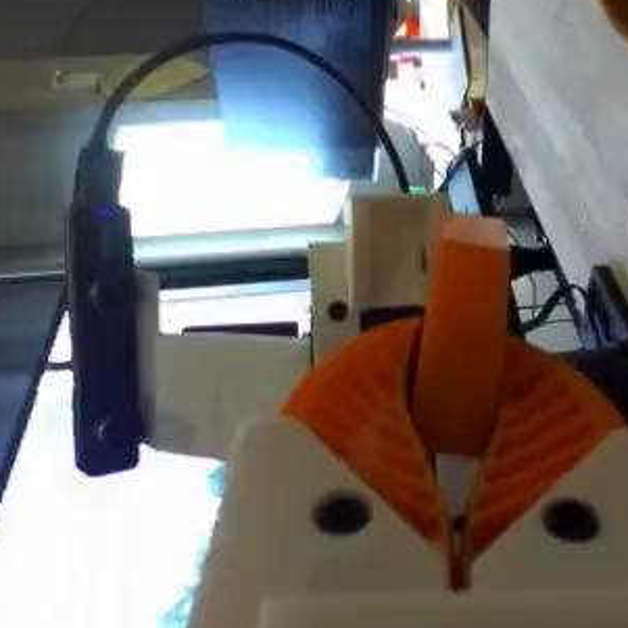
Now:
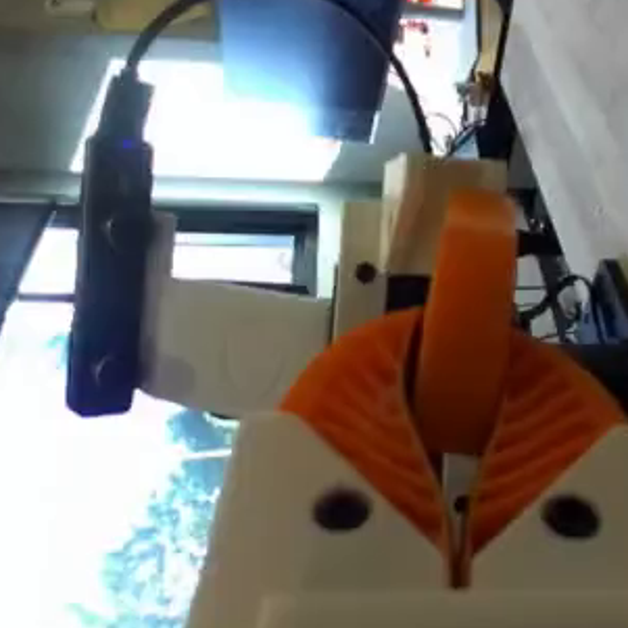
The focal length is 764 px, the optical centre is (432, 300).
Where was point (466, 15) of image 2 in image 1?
[453, 44]
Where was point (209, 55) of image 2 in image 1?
[212, 112]
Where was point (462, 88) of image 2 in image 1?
[456, 116]
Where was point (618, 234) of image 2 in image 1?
[606, 239]
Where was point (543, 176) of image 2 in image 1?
[534, 191]
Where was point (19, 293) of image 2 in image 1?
[50, 363]
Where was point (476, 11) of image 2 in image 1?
[462, 39]
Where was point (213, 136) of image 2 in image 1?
[223, 190]
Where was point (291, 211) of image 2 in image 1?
[305, 255]
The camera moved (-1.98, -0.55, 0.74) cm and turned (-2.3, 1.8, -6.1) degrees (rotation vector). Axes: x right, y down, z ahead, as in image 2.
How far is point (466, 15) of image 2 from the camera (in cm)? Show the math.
In image 1: (453, 44)
Lens distortion: small
Corrected for the turn = (453, 44) rotated by (2.3, -1.8, 6.1) degrees = (458, 12)
Disparity in x = 458 - 466 = -8 px, too small to triangulate
Depth ~ 168.0 cm
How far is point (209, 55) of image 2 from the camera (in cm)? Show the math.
In image 1: (212, 112)
Lens distortion: small
Corrected for the turn = (212, 112) rotated by (2.3, -1.8, 6.1) degrees = (207, 53)
Disparity in x = 207 - 209 = -2 px, too small to triangulate
Depth ~ 337.0 cm
